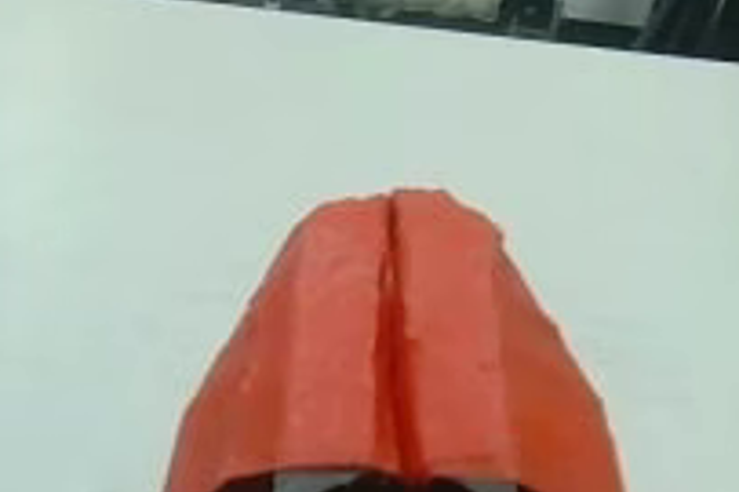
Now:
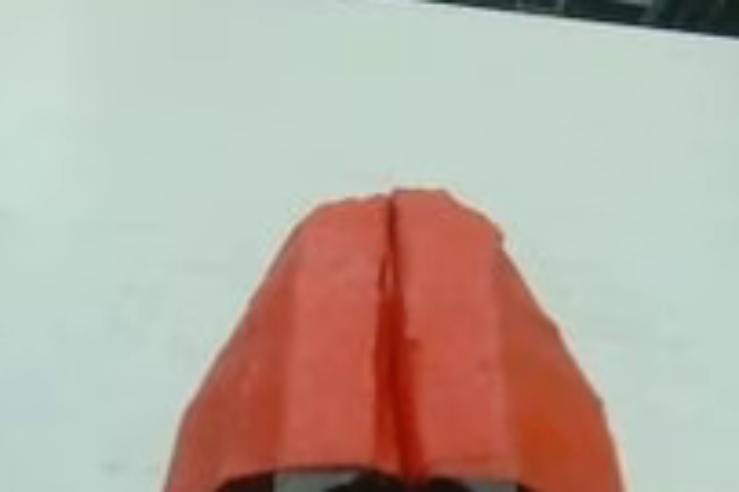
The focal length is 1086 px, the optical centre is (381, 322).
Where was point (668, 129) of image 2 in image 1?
[660, 153]
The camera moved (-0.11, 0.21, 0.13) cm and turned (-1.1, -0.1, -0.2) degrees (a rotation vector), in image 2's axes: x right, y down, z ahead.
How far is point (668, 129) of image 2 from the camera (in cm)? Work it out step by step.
Match in image 1: (660, 153)
Lens distortion: small
With the camera's turn undone = (660, 153) rotated by (1.1, 0.1, 0.2) degrees = (664, 132)
Shift in x = 664 − 668 = -4 px, too small to triangulate
Depth by eye ≈ 51.7 cm
